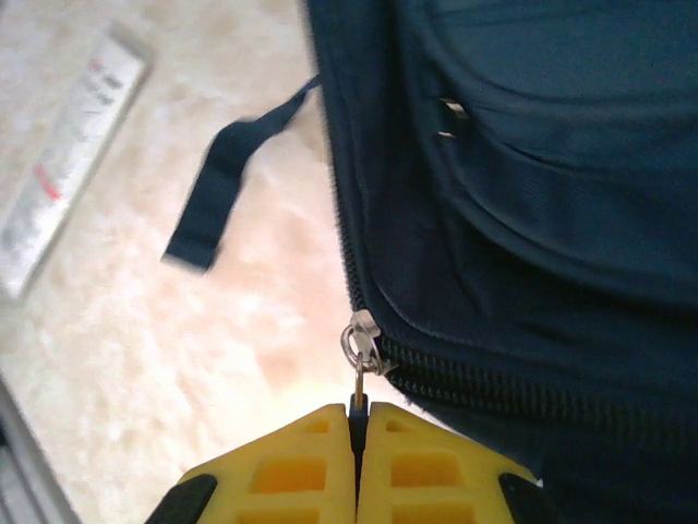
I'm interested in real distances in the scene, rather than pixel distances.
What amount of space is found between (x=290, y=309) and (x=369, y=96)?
106mm

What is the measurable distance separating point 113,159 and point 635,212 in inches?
12.73

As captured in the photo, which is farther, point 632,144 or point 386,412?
point 632,144

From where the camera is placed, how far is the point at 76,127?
1.080 feet

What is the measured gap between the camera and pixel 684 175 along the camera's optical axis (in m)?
0.144

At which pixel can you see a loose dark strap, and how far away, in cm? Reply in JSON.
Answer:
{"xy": [224, 186], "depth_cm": 24.7}

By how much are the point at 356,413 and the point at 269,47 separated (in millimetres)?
233

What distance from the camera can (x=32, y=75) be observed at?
40.5 centimetres

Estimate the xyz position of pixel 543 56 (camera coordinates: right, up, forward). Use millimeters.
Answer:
(81, 88, 177)

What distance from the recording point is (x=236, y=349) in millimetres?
225

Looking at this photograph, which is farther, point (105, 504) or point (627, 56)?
point (105, 504)

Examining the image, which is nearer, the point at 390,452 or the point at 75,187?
the point at 390,452

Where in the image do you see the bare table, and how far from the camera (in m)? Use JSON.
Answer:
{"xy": [218, 360], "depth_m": 0.230}

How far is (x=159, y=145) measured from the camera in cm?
28.7

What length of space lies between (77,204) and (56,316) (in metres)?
0.086

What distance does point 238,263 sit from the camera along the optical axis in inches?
9.22

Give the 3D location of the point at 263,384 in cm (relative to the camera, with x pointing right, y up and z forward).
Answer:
(-4.3, -5.9, 21.3)

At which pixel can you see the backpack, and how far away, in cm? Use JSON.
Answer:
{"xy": [524, 197], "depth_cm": 16.7}

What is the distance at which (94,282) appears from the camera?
0.980ft

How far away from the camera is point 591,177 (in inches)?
6.24
